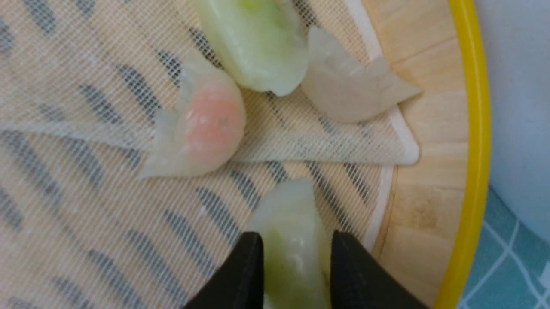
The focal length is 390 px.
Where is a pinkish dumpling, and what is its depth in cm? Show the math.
Location: (206, 124)
Endpoints: (172, 176), (228, 75)
Span in pixels = √((228 - 172)² + (176 - 75)²) = 115 px
Actual span ≈ 4.0 cm
Distance from the camera = focal length × actual span / span in pixels = 390 × 4.0 / 115 = 13.6 cm
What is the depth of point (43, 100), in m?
0.12
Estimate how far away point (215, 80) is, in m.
0.13
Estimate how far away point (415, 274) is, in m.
0.15
